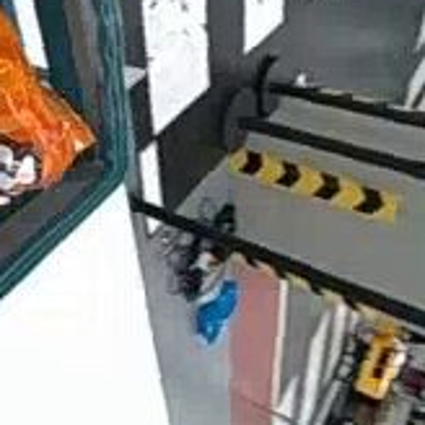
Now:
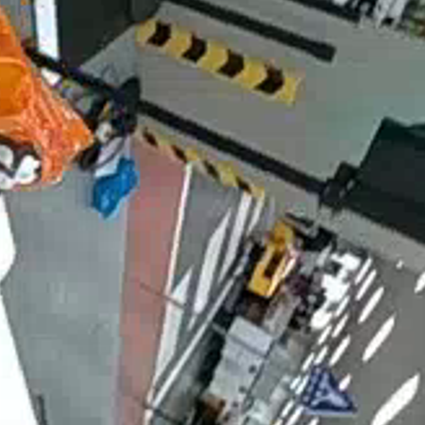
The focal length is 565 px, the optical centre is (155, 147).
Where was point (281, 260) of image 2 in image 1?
[389, 357]
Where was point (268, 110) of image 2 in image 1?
[369, 230]
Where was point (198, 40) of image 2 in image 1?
[290, 165]
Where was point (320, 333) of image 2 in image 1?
out of view
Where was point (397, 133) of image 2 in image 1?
out of view
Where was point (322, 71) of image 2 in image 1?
[422, 189]
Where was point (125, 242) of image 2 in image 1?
[230, 362]
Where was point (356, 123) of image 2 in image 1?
out of view
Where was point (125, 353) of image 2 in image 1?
out of view
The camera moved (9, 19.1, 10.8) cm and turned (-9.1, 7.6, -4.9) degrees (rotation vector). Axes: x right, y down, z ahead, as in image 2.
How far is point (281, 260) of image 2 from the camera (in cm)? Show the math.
In image 1: (389, 357)
Lens distortion: small
Corrected for the turn = (389, 357) rotated by (9.1, -7.6, 4.9) degrees = (284, 268)
Shift in y = 268 − 260 = 8 px, too small to triangulate
Depth by eye ≈ 942.3 cm
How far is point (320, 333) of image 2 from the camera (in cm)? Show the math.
In image 1: out of view, so can't triangulate
Depth by eye ≈ 1302.9 cm
